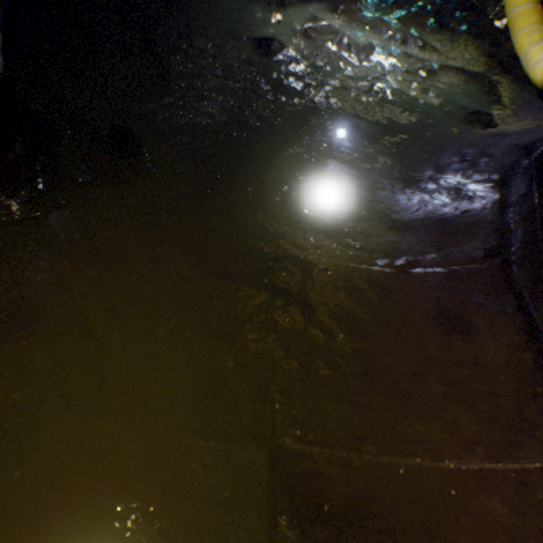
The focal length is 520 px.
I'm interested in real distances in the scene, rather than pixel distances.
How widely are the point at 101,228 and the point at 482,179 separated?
110 inches

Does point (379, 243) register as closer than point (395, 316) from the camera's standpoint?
No

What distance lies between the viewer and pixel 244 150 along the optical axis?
4123 millimetres

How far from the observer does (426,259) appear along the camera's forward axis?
11.3 ft

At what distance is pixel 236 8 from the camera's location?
5.58 metres

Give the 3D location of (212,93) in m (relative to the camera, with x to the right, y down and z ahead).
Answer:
(-0.55, -1.62, 4.54)

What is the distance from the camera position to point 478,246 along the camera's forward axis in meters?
3.47

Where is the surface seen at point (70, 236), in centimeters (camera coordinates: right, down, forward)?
(-122, -22, 301)

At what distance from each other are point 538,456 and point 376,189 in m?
2.06

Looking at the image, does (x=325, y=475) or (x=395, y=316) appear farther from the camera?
(x=395, y=316)

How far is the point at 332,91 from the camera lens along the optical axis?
198 inches

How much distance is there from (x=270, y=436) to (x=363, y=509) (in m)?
0.49

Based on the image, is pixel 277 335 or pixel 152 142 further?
pixel 152 142

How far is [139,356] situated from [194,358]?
11.5 inches

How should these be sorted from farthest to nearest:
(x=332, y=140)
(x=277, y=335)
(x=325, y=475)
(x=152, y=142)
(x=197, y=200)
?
(x=332, y=140), (x=152, y=142), (x=197, y=200), (x=277, y=335), (x=325, y=475)

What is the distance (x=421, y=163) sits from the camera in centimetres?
439

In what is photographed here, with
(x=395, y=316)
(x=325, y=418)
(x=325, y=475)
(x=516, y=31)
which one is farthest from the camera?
(x=516, y=31)

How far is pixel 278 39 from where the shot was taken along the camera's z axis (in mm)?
5293

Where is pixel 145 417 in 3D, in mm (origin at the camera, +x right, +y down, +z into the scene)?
(-609, 678, 2487)

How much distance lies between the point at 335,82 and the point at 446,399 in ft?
11.1

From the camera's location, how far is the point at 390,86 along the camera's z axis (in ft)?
16.7

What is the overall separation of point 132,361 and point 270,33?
414 centimetres

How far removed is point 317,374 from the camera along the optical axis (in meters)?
2.80
